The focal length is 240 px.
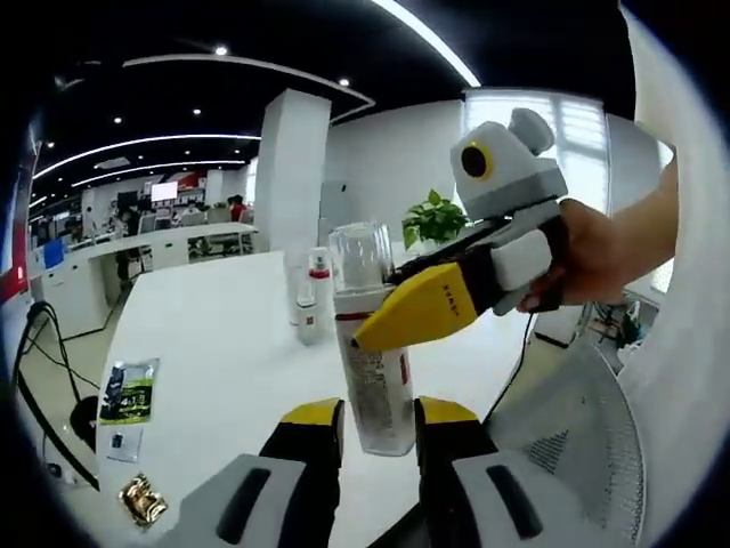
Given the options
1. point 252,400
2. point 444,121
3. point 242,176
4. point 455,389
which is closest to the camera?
point 252,400

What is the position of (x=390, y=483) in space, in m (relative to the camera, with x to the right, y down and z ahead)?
(0.015, 0.204, 0.193)

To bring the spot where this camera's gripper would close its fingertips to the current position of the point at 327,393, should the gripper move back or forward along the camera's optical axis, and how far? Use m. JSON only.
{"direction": "forward", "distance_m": 0.198}

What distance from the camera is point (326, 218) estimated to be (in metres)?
3.656

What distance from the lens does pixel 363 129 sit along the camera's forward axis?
3.043 m

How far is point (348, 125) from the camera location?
319.3cm

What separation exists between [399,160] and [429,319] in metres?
3.174

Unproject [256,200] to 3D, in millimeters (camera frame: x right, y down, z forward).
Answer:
(-1581, -1167, 2737)

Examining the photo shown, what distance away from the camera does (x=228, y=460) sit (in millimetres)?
181

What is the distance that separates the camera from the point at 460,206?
240.6 cm

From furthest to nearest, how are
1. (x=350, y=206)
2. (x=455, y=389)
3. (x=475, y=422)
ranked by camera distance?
1. (x=350, y=206)
2. (x=455, y=389)
3. (x=475, y=422)

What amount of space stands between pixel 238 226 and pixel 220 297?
2.361 m

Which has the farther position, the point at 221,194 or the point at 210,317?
the point at 221,194

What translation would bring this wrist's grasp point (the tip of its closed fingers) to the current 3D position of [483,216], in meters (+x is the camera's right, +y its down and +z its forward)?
(0.083, -0.106, 0.040)

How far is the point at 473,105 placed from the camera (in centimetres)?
205.5

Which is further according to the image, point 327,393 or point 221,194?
point 221,194

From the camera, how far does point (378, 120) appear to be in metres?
2.861

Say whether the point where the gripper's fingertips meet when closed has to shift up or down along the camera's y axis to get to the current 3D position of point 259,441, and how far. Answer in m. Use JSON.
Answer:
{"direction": "down", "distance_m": 0.130}

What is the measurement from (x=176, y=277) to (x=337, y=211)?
3.062 meters

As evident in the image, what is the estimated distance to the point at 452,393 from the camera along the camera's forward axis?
33.9 centimetres

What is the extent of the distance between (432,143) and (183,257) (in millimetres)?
2983

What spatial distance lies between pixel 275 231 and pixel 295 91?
71.96 inches

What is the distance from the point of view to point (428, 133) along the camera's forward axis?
2.478 m

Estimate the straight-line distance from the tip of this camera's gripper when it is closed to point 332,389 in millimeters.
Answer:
236

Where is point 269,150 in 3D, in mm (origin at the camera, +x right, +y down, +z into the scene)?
(-1297, -1691, 2372)

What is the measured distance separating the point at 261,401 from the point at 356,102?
380.4 centimetres

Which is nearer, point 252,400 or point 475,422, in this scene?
point 475,422
